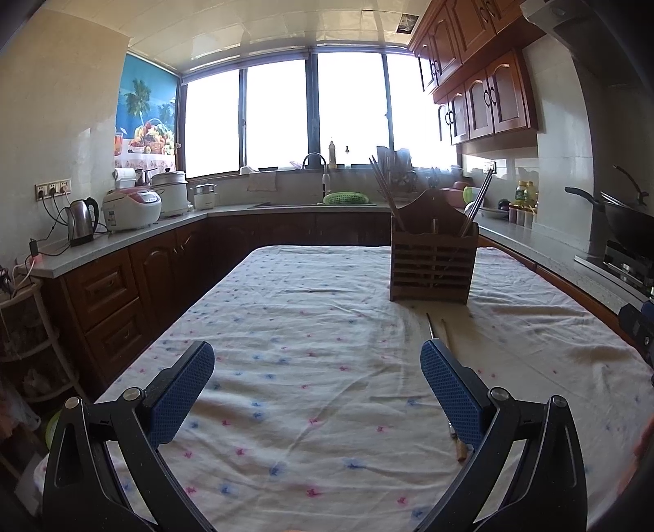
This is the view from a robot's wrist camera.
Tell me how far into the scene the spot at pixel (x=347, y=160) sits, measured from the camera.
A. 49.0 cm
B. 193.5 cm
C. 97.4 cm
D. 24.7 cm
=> B.
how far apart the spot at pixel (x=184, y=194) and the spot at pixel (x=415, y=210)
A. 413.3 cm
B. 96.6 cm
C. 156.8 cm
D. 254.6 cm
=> C.
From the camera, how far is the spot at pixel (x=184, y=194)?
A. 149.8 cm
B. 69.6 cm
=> A.
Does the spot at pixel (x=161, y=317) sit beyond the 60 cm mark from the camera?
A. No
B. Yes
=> B.
